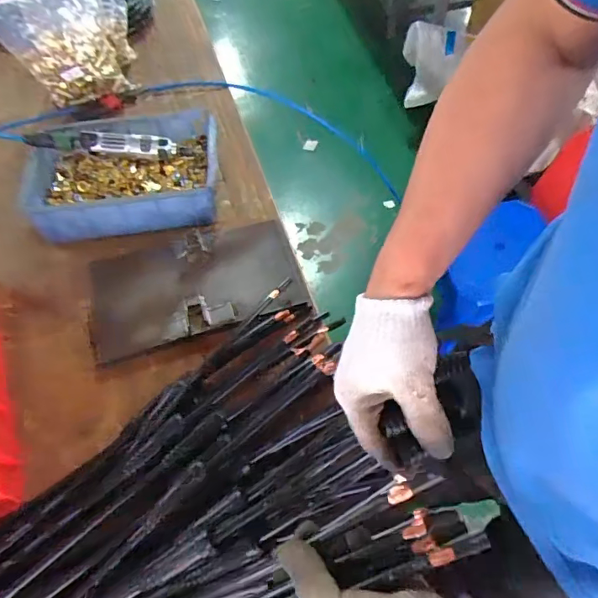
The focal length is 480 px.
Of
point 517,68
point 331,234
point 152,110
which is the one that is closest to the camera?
point 517,68

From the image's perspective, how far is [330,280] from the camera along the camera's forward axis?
1.689 m

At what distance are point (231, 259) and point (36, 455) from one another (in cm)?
36.1

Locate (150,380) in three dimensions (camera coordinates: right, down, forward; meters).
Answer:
(-0.194, 0.106, 0.628)

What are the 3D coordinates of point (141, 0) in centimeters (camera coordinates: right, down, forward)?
(-36.4, -69.1, 111.2)

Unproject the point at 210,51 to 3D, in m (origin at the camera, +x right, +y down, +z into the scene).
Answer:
(-0.222, -0.620, 1.205)

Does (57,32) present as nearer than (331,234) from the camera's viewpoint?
Yes

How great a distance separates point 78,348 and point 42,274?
0.161 meters

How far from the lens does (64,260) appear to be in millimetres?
761

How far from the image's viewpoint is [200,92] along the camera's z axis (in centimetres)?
100.3

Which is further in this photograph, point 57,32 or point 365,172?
point 365,172

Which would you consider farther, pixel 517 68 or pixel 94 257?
pixel 94 257

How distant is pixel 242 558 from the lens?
44.2 centimetres

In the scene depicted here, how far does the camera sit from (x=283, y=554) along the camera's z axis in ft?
1.231

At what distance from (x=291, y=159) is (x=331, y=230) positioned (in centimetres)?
42.5

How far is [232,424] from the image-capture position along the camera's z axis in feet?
1.762

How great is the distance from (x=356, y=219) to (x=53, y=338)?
1.386 meters

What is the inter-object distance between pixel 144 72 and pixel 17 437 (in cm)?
87.6

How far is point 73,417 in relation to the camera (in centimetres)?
61.2

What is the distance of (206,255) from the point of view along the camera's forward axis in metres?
0.736

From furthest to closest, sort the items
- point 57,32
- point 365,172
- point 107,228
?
point 365,172, point 57,32, point 107,228

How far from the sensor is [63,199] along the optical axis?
2.569ft

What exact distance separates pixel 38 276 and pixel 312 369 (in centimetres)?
46.7
